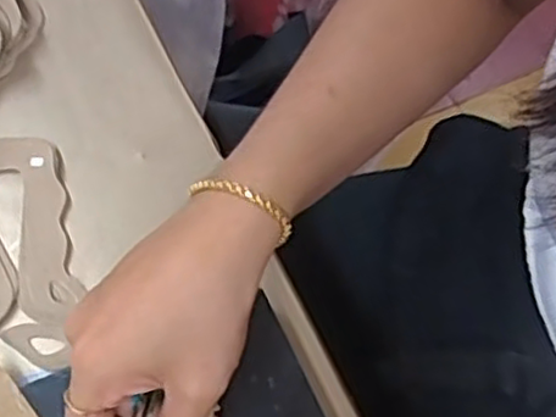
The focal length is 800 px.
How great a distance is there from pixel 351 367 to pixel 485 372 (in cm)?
9.9

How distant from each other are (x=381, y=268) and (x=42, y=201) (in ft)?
0.694

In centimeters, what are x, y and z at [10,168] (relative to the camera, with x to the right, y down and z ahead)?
(-15.3, -2.3, 44.5)

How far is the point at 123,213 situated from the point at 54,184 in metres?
0.043

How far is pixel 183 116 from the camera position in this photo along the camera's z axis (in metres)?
0.468

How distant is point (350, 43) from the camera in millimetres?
376

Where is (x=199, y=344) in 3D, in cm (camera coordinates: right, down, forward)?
(-3.2, 5.5, 31.7)

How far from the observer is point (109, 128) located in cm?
46.1

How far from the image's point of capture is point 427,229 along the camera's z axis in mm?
493

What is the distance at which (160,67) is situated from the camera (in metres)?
0.477

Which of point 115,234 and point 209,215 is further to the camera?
point 115,234

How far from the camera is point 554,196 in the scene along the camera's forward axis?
29.7 cm

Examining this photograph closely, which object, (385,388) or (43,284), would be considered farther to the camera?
(385,388)

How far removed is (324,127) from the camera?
1.169ft

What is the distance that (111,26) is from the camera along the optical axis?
48.9cm

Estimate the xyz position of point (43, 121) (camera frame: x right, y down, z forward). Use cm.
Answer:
(-13.7, -5.1, 45.9)

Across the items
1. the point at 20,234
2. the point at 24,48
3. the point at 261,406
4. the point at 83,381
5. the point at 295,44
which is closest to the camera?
the point at 83,381

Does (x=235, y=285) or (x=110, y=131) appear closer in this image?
(x=235, y=285)

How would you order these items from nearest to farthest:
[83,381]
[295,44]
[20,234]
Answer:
[83,381] < [20,234] < [295,44]

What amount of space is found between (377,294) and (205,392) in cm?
20.9

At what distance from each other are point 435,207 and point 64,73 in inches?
9.35

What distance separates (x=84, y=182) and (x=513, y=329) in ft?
0.805

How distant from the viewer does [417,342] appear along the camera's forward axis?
0.477m
